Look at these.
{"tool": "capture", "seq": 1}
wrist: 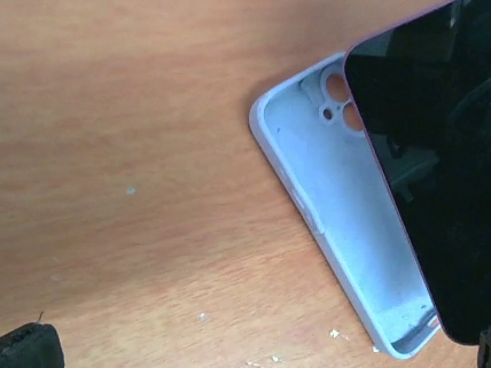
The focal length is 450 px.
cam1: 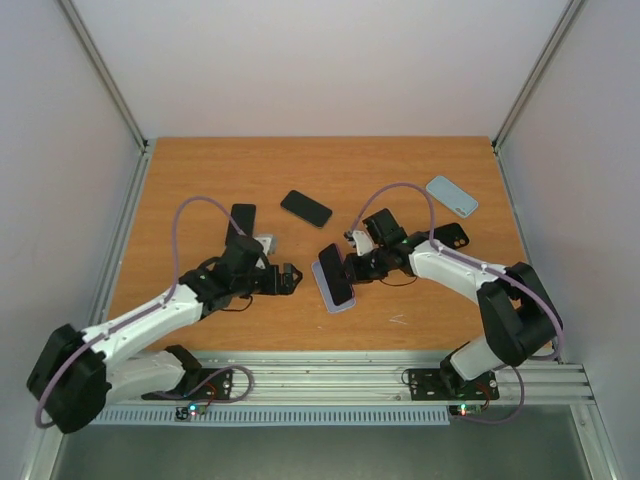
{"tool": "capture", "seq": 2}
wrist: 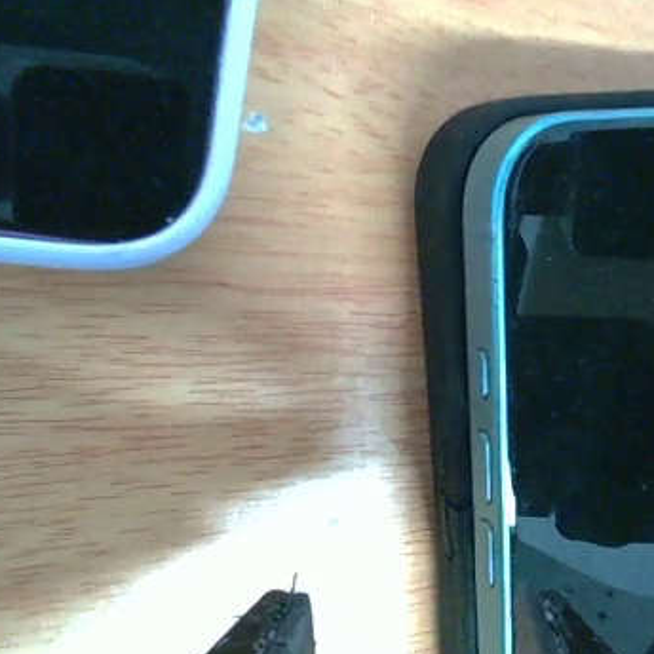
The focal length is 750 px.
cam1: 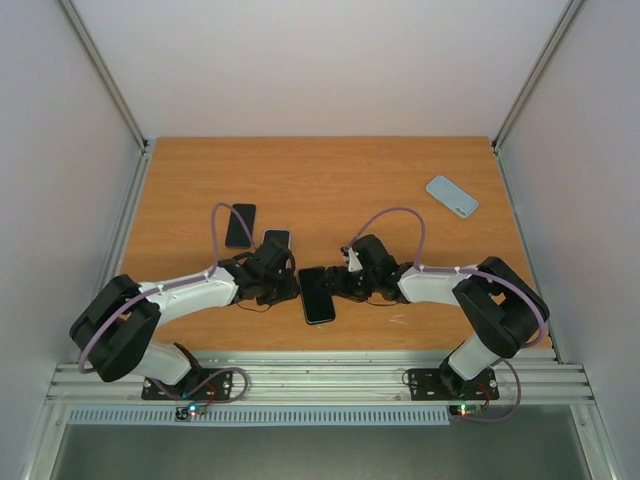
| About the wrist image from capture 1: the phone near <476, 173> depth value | 175 mm |
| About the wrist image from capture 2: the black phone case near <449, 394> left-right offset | 5 mm to the right |
